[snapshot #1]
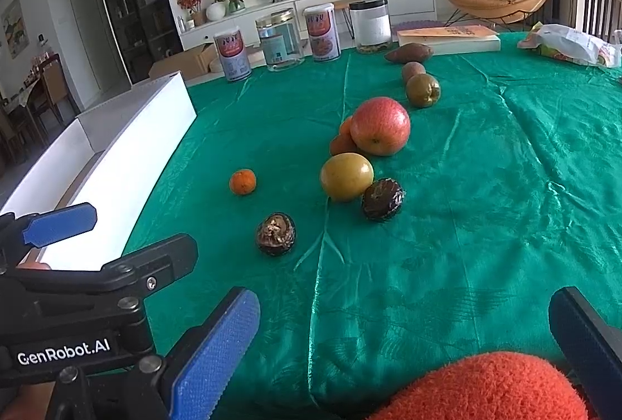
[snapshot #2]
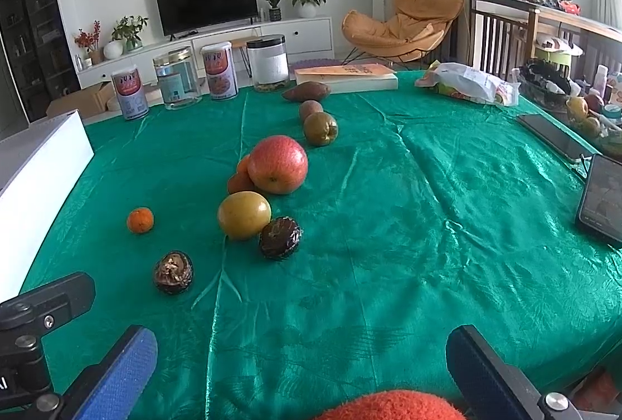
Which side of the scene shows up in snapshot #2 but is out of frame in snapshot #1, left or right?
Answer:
Right
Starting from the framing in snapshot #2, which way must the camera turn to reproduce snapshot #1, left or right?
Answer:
Left
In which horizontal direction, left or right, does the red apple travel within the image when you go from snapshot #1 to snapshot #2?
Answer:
Left
